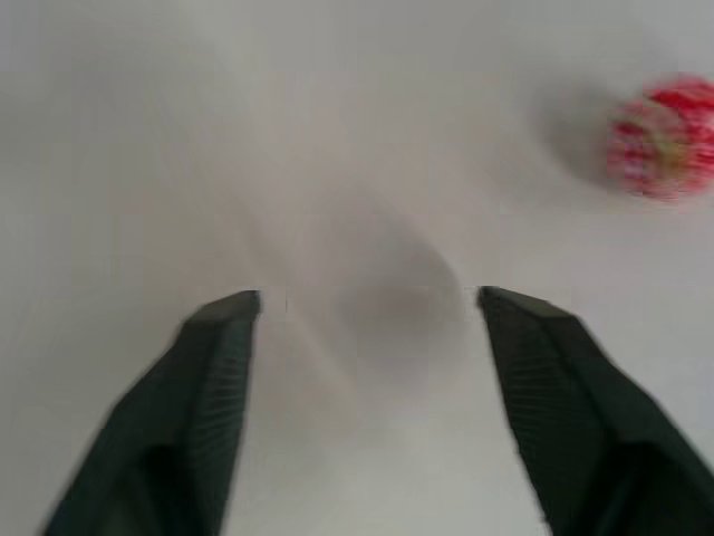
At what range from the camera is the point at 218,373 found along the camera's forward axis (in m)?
0.07

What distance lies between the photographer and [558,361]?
0.221ft

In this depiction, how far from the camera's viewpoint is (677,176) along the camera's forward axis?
113mm

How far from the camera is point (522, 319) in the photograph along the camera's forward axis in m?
0.08

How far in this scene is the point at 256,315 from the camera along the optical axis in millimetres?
91

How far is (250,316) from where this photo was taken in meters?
0.09

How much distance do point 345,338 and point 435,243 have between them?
36 millimetres

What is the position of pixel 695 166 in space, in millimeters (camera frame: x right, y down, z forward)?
(90, -25, 110)

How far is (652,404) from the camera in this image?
63 millimetres

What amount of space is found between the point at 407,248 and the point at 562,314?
0.05m

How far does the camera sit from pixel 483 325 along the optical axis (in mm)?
108

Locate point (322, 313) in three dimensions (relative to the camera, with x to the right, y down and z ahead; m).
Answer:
(-0.007, 0.013, 0.115)

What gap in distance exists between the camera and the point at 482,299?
0.10 metres

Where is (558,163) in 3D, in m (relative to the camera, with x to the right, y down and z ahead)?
(0.063, -0.031, 0.129)
